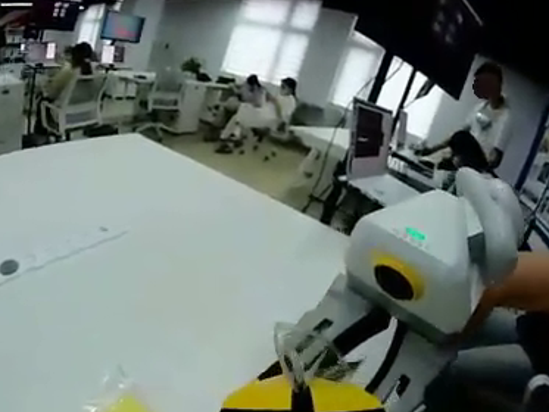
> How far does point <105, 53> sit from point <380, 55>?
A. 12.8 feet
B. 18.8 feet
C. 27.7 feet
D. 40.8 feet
A. 12.8 feet
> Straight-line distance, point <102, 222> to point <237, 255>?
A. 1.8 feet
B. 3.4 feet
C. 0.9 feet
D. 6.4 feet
C. 0.9 feet
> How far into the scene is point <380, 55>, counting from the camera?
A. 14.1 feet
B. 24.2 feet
A. 14.1 feet
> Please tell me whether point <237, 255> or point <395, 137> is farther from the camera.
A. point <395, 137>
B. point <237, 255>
A. point <395, 137>
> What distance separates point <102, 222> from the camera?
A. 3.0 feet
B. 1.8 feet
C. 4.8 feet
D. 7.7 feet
B. 1.8 feet
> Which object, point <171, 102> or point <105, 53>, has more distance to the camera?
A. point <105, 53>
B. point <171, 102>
B. point <171, 102>
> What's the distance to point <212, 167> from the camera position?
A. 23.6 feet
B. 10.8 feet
B. 10.8 feet
